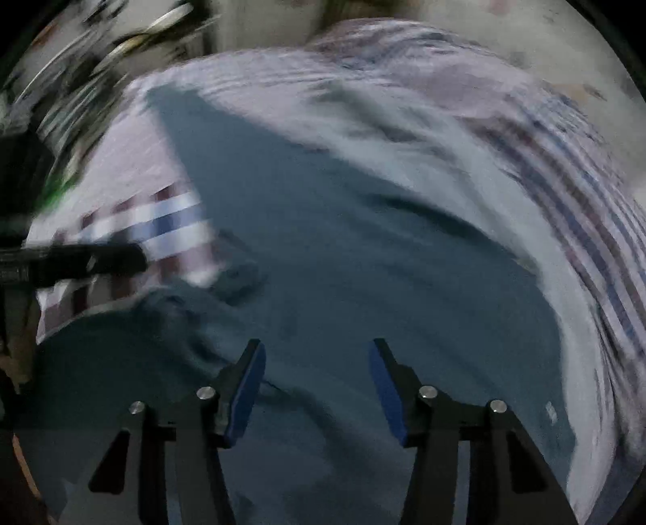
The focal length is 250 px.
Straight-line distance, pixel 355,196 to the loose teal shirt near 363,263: 7.8 centimeters.
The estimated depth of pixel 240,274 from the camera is 18.9 centimeters.
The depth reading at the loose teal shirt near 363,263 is 19.9 centimeters.
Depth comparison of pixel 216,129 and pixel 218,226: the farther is pixel 216,129.
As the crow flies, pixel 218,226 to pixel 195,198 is 4.9 centimeters.
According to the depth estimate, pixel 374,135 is 28.4 centimeters from the camera.
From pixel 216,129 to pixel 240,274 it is 22.8 centimeters.
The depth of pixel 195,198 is 21.7 centimeters.
